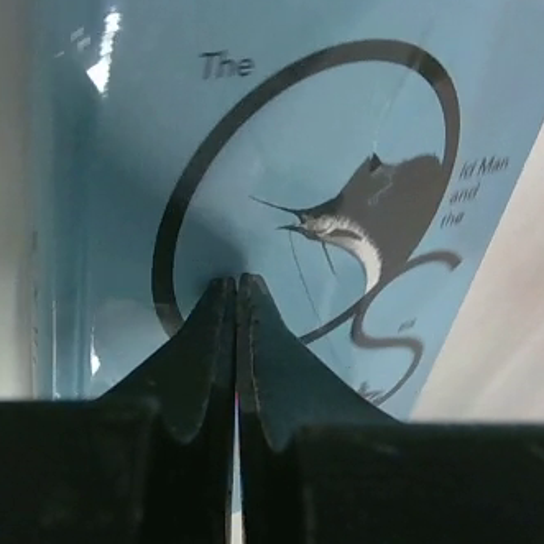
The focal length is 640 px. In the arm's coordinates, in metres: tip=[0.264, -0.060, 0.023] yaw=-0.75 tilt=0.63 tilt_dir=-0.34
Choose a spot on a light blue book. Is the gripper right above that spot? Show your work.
Light blue book: pixel (311, 20)
Going straight down, the gripper lands at: (210, 267)
Gap right in the image: about 0.025 m
Gap up in the image: about 0.056 m
Image right, in the arm's axes = (cos(yaw), sin(yaw)) = (cos(-0.75), sin(-0.75)) = (0.732, -0.682)
Image up, in the arm's axes = (-sin(yaw), cos(yaw)) = (0.682, 0.732)
Move = gap right * image right + gap up * image up = 0.025 * (0.732, -0.682) + 0.056 * (0.682, 0.732) = (0.056, 0.024) m
New position = tip + move = (0.264, -0.060) + (0.056, 0.024) = (0.320, -0.036) m
Length of the move = sqrt(0.056^2 + 0.024^2) = 0.061 m
Lined up (within 0.02 m)? 0.061 >= 0.02, so no
